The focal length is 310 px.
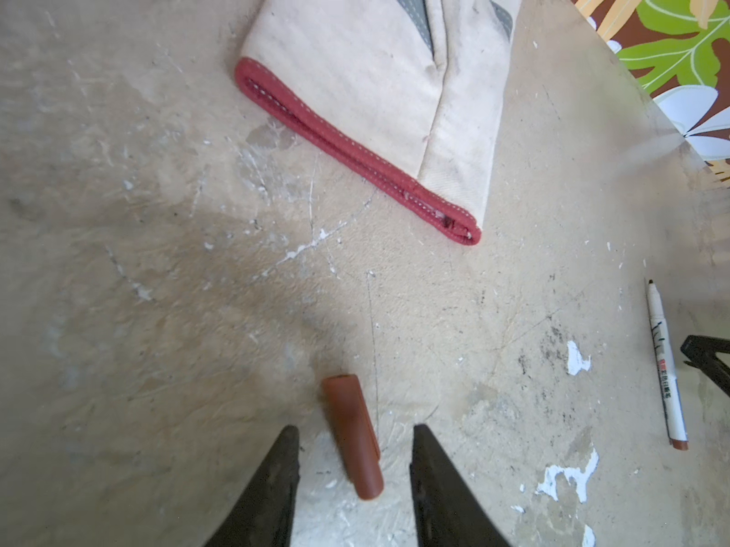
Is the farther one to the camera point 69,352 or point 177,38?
point 177,38

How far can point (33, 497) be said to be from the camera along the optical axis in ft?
0.237

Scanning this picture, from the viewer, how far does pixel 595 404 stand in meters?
0.213

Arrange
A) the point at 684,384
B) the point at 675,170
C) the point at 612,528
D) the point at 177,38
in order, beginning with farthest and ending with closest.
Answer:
the point at 675,170 > the point at 684,384 > the point at 612,528 > the point at 177,38

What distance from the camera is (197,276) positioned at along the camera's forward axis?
98 millimetres

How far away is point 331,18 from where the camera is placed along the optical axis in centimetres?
13.0

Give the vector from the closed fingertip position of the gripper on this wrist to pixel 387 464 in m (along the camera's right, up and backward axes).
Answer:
(0.012, -0.022, -0.028)

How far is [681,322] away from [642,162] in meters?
0.161

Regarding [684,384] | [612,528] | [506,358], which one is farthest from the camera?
[684,384]

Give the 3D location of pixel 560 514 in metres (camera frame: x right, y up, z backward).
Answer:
(0.110, -0.127, -0.177)

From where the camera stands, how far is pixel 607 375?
22.7 centimetres

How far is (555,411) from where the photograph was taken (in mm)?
189

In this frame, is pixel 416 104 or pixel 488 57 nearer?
pixel 416 104

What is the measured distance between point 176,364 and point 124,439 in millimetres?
21

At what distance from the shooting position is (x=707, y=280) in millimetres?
395

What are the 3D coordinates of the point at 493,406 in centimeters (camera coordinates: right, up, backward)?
(6.6, -6.4, -16.1)

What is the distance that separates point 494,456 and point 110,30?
0.733 feet

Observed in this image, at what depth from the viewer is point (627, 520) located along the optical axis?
0.213 metres

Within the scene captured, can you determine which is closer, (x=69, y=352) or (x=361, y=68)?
(x=69, y=352)

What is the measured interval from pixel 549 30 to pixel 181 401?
14.20 inches

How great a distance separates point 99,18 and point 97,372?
0.334 feet

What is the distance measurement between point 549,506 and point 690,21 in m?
0.494

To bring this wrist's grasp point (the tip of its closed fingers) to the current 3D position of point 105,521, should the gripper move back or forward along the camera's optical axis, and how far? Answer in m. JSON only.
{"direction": "back", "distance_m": 0.017}

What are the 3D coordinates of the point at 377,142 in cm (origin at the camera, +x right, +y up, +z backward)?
(0.5, 5.4, -13.4)

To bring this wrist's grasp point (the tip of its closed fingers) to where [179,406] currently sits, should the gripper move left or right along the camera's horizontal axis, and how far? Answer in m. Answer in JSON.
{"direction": "left", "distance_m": 0.053}

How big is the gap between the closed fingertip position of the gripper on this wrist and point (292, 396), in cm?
2.7

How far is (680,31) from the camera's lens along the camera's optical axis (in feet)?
1.178
